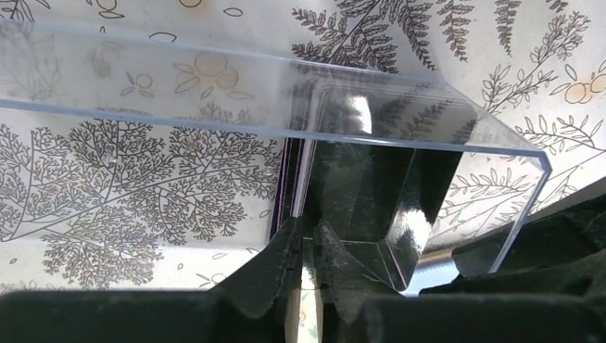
Prompt: How much more remote from the camera is the spot at (258,222) than the spot at (434,115)? Answer in m. Round it. Answer in a sentence.
Response: The distance from the camera to the spot at (258,222) exceeds that to the spot at (434,115) by 0.06 m.

Prompt: What distance is the spot at (209,47) from the camera at? Answer in m. Round it. Answer in a sentence.
Response: Measured from the camera, the spot at (209,47) is 0.14 m away.

Prompt: depth of the spot at (137,51)
Answer in m. Round it. Answer in a sentence.
Response: Measured from the camera, the spot at (137,51) is 0.13 m away.

Prompt: How much distance separates the camera from the spot at (36,117)? Answer in m. Round it. Answer in a sentence.
Response: The spot at (36,117) appears at a camera distance of 0.14 m.

Prompt: Please estimate how far the spot at (258,222) lies from the spot at (434,115). Answer in m. Round it. Answer in a sentence.
Response: The actual distance between the spot at (258,222) and the spot at (434,115) is close to 0.09 m.

